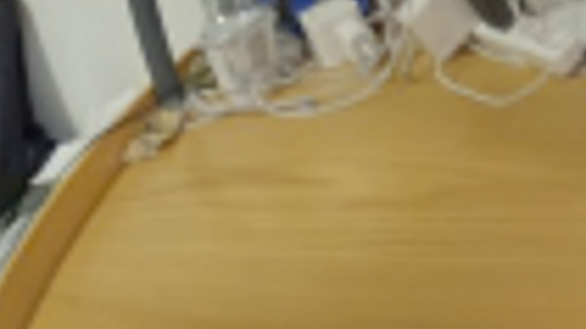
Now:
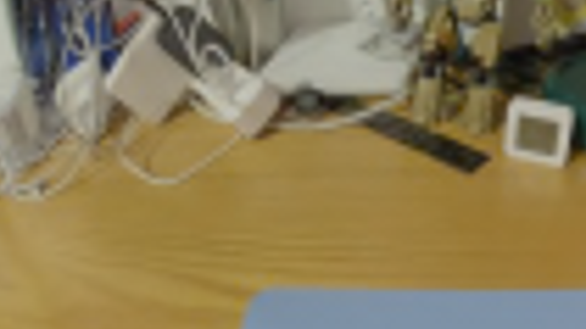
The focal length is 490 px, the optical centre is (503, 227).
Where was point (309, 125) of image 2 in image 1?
out of view
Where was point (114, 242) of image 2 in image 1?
[467, 142]
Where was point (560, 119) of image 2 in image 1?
out of view
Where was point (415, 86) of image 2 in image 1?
out of view
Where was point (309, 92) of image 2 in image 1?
out of view
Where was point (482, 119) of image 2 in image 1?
out of view
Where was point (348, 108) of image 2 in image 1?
out of view
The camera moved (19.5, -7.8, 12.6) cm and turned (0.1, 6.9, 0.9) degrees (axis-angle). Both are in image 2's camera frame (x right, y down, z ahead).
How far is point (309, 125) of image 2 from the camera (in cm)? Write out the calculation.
Same point in image 1: out of view, so can't triangulate
Depth by eye ≈ 35.9 cm
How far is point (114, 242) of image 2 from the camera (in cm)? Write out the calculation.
Same point in image 1: (467, 142)
Lens distortion: too large to triangulate
Depth by eye ≈ 26.0 cm
